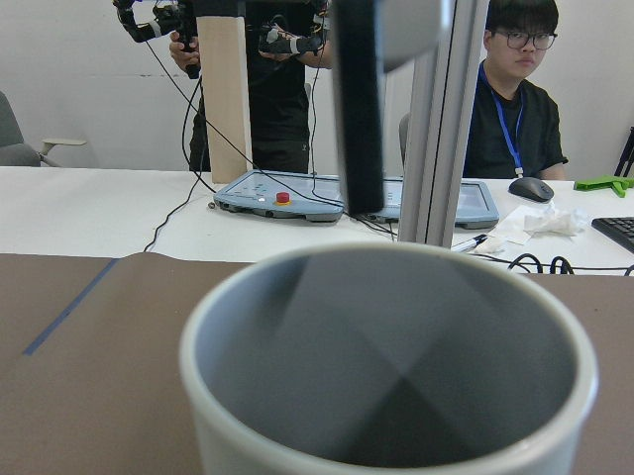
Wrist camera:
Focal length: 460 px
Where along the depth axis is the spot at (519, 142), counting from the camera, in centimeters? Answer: 139.0 cm.
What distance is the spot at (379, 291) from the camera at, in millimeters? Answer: 137 mm.
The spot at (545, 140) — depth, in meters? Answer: 1.437 m.
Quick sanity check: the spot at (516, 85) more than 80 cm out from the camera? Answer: Yes.
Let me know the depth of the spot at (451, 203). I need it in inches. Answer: 20.5 in.
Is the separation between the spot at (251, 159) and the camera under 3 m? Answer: Yes.
